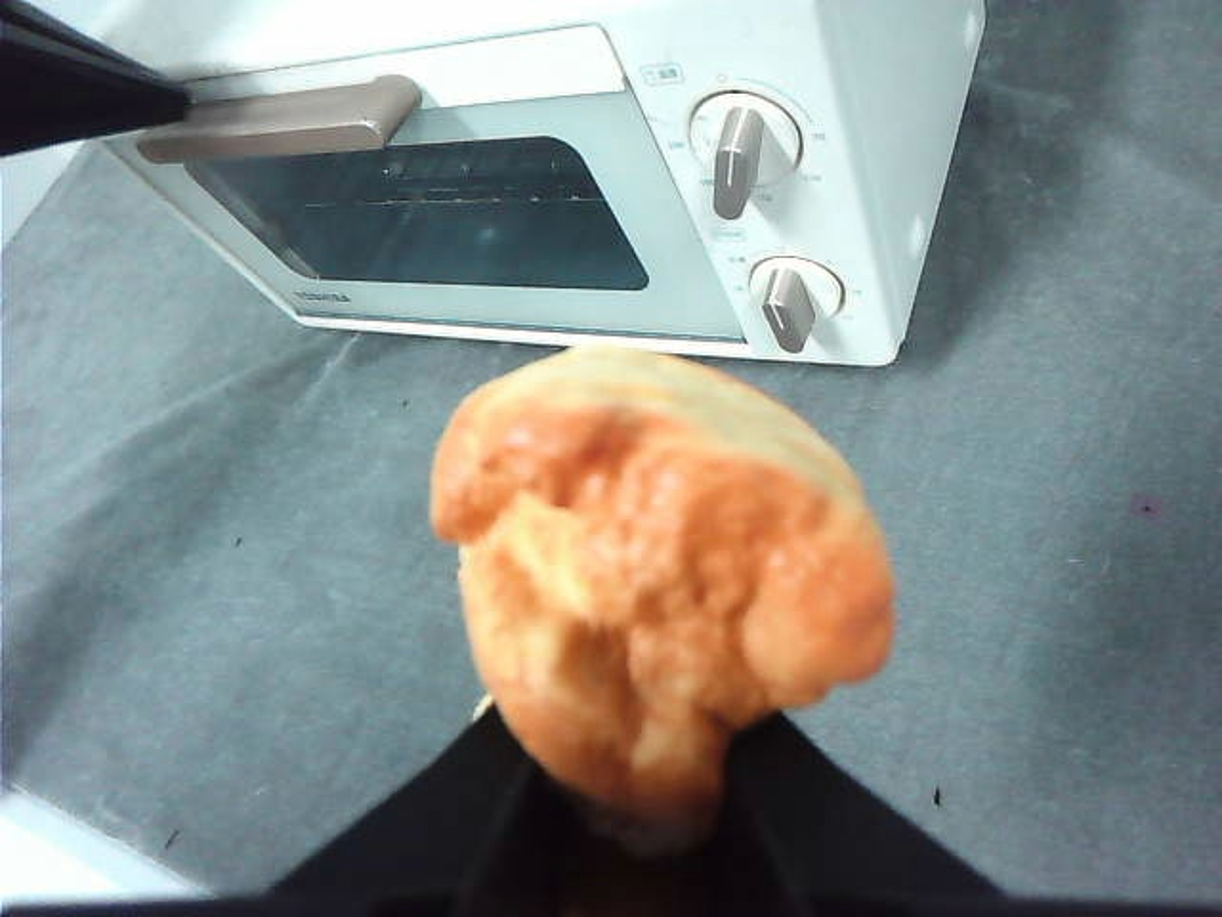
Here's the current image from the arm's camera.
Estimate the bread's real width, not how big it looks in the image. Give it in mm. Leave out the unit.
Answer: 45
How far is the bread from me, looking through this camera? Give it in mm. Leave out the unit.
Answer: 79
